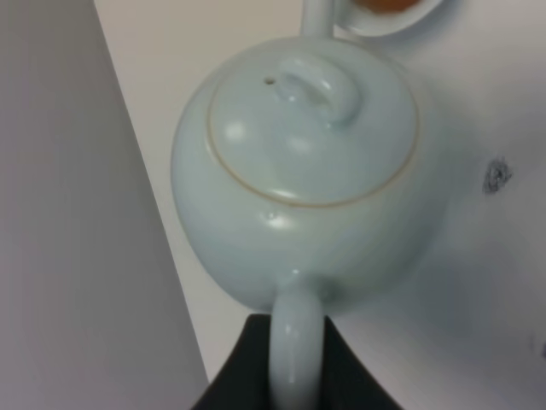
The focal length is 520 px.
Input: Okay, how far behind point (456, 366) does point (13, 117) sit, in millimetres?
Output: 152 millimetres
Input: Okay, how far behind point (413, 288) does point (46, 95) sit, in millimetres?
Output: 160 millimetres
Input: Okay, how far behind point (524, 165) does point (36, 236) sit, in millimetres?
Output: 186 millimetres
Input: For this image, determine the depth of point (526, 220). (Unit: millimetres)
Output: 200 millimetres
